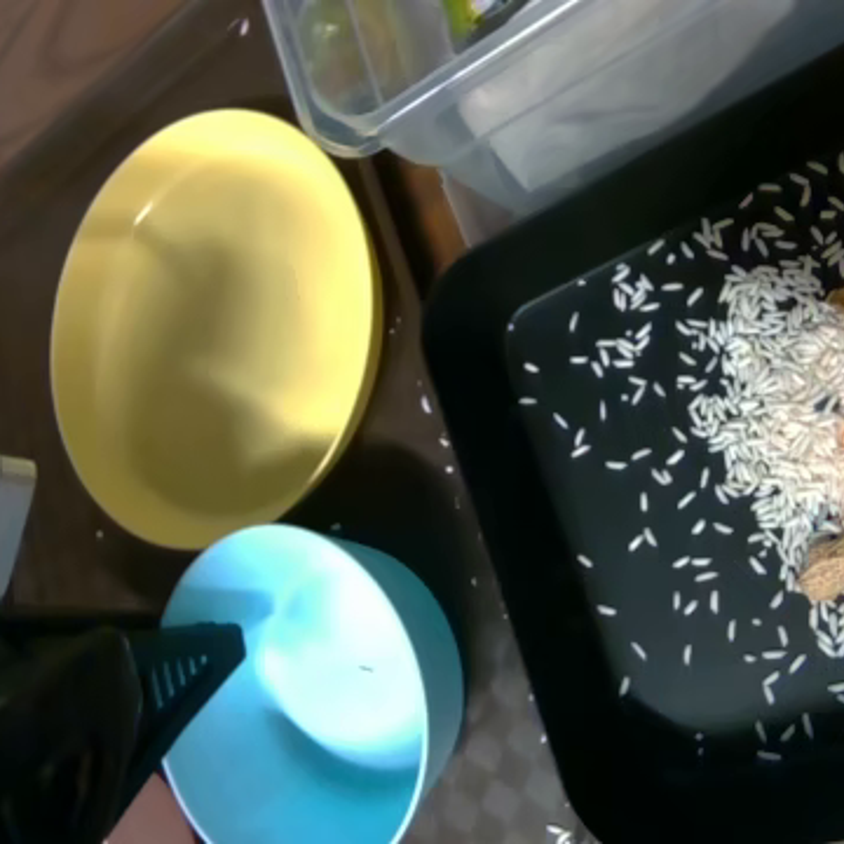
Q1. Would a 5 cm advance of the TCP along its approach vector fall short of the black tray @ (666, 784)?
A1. Yes.

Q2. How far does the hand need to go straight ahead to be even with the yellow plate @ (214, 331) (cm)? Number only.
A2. 24.4

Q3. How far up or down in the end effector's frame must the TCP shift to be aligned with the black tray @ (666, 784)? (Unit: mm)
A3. down 133

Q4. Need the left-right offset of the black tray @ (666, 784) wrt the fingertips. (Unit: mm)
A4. right 51

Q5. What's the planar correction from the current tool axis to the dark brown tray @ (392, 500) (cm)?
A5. left 4.3 and down 7.8

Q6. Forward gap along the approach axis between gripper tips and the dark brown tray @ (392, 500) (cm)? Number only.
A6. 17.9

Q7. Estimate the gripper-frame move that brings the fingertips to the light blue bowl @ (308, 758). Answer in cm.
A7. left 7.5, down 16.8 and forward 13.8

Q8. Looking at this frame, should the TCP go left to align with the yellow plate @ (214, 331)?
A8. Yes.

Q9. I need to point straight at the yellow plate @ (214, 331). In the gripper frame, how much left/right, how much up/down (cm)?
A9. left 12.7 and down 3.2

